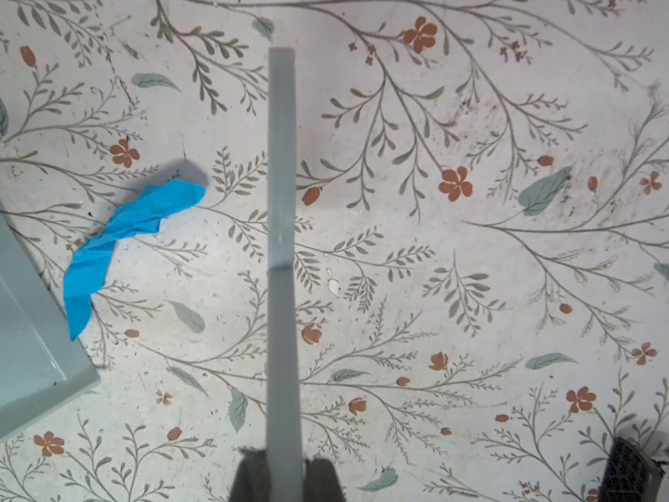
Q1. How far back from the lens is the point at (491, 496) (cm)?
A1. 33.6 cm

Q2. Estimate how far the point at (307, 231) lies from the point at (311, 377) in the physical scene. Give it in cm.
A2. 8.9 cm

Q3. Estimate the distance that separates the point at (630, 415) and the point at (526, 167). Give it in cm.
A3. 17.8 cm

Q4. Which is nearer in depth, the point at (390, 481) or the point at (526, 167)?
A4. the point at (526, 167)

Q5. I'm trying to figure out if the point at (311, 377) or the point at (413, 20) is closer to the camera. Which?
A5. the point at (413, 20)

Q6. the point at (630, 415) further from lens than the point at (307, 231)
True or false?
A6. true

